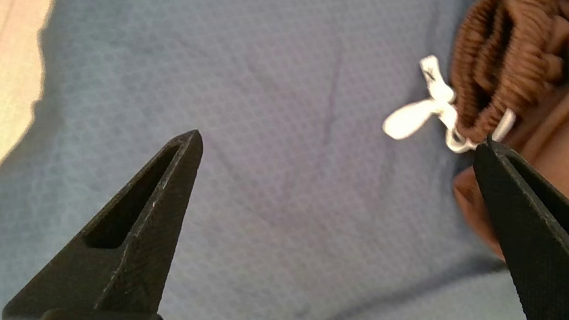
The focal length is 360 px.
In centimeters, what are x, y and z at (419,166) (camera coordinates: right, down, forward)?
(10.6, 0.6, 27.3)

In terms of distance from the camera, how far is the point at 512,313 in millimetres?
286

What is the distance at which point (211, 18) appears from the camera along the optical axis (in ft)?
0.78

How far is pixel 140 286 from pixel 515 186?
9.6cm

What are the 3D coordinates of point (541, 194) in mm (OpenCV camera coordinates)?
(68, 9, 90)

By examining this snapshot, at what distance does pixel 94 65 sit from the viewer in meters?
0.23

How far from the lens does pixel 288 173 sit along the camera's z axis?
0.25 meters

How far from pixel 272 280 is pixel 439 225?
0.14 meters

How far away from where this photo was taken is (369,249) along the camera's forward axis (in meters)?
0.27

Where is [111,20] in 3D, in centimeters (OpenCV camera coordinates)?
(-10.7, -8.7, 22.9)

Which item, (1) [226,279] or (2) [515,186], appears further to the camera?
(1) [226,279]

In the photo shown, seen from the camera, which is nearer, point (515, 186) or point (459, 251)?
point (515, 186)

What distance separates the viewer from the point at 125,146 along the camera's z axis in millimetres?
227

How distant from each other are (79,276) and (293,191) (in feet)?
0.61

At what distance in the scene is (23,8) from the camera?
0.76m

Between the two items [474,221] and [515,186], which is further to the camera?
[474,221]

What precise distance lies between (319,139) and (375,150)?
0.05 meters

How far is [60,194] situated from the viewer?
0.22 metres

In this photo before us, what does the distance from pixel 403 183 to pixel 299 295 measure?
0.11 m

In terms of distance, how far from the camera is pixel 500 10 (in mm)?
255

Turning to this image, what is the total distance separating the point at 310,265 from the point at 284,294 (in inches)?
1.06
